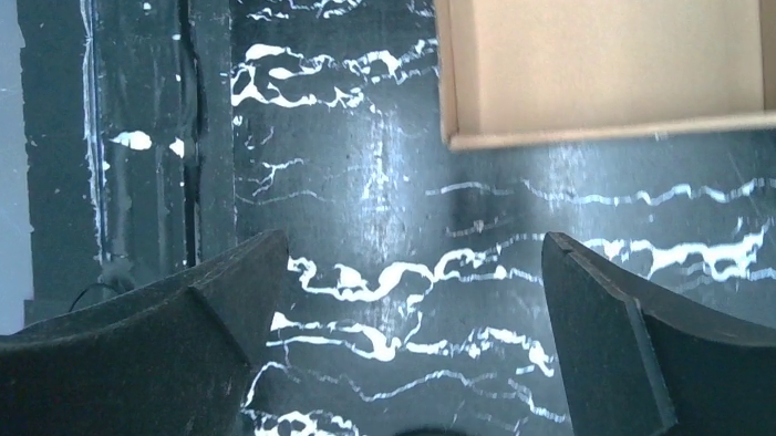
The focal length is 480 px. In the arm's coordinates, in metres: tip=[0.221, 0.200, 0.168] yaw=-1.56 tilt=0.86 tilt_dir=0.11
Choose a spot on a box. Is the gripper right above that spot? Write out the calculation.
Box: pixel (635, 24)
Going straight down, the gripper lands at: (450, 209)
Offset right in the picture ~ 0.110 m
Offset up in the picture ~ 0.109 m
Picture right, in the arm's axes = (cos(yaw), sin(yaw)) = (cos(-1.56), sin(-1.56)) = (0.011, -1.000)
Picture up, in the arm's axes = (-sin(yaw), cos(yaw)) = (1.000, 0.011)
Move = offset right * picture right + offset up * picture up = 0.110 * (0.011, -1.000) + 0.109 * (1.000, 0.011) = (0.110, -0.109) m
Goal = tip + move = (0.221, 0.200) + (0.110, -0.109) = (0.331, 0.091) m
Distance to move = sqrt(0.110**2 + (-0.109)**2) = 0.155 m
Lined up (within 0.02 m)? 0.155 >= 0.02, so no
